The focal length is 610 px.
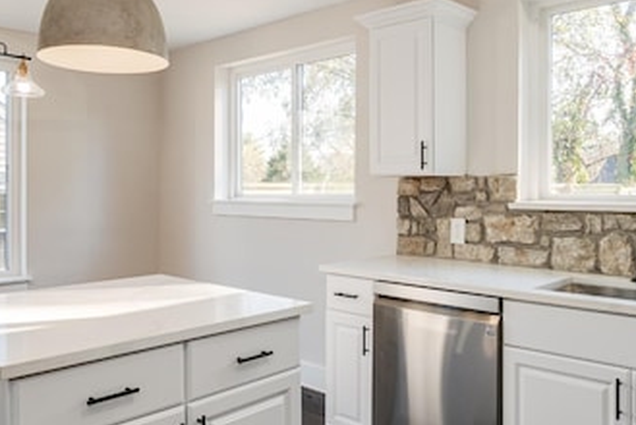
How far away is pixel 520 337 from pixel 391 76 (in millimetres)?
1426

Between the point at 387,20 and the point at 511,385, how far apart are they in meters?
1.80

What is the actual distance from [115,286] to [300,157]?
193 centimetres

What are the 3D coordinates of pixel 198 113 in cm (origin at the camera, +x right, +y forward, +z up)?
(-93, 473, 78)

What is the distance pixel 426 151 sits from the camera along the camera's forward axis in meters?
2.98

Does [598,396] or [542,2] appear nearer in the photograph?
[598,396]

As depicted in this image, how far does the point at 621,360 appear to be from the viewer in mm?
2100

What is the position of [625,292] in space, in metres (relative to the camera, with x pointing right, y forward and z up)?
(1.24, 2.48, -0.32)

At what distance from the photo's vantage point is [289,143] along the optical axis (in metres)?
4.18

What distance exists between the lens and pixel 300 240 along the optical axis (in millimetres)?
3999

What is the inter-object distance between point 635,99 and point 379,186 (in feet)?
4.52

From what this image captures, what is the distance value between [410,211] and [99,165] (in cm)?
263

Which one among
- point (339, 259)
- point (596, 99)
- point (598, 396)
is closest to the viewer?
point (598, 396)

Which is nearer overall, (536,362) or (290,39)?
(536,362)

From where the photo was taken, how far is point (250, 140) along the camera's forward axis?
450cm

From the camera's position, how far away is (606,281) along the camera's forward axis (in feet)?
8.47

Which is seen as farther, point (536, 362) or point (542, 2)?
point (542, 2)

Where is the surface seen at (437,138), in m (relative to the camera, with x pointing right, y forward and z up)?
(0.58, 2.97, 0.37)

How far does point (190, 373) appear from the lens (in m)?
1.78

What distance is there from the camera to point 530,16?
118 inches

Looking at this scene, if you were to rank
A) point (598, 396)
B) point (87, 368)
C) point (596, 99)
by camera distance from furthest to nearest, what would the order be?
point (596, 99), point (598, 396), point (87, 368)

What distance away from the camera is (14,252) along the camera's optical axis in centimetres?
442

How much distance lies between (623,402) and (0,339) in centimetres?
195
